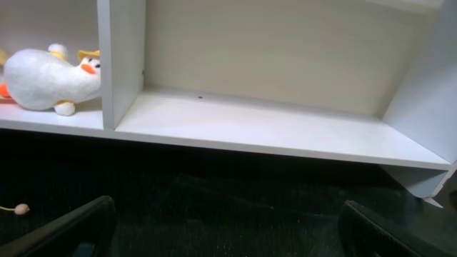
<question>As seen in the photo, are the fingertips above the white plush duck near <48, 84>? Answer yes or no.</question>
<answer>No</answer>
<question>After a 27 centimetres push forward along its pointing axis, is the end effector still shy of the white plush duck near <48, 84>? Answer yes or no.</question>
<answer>No</answer>
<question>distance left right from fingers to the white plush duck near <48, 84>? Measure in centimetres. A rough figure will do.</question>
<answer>22 centimetres left</answer>
